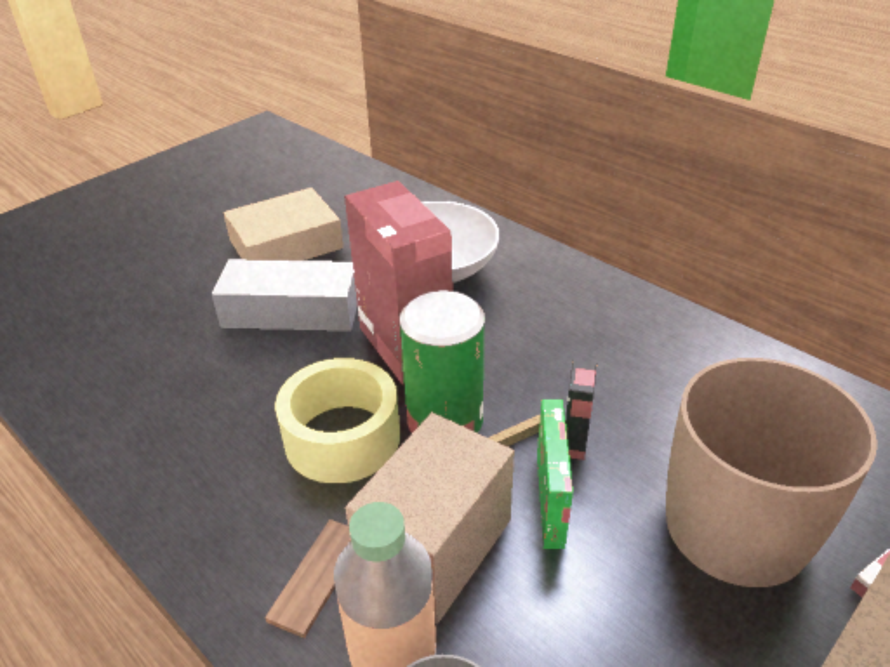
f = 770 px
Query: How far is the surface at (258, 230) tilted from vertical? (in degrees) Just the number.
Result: 90
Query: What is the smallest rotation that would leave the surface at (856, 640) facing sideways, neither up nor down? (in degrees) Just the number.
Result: 0
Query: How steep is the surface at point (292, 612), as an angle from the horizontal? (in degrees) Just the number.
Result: 0
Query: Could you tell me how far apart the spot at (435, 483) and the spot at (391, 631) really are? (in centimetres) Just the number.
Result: 11
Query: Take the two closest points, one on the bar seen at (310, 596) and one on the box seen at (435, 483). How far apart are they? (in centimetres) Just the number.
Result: 1
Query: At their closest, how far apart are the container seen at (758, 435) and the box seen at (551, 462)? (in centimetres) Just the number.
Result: 7
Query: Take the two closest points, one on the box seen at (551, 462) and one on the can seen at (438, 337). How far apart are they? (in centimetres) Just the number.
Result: 5
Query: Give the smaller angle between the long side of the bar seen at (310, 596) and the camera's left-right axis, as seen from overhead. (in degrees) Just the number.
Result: 67
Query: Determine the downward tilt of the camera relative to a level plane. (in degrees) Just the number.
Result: 40
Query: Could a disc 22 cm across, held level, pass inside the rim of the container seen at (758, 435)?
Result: No.
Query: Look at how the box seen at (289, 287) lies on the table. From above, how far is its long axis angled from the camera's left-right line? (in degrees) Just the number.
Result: 4
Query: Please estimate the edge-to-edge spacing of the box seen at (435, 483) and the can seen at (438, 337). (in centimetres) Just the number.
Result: 3
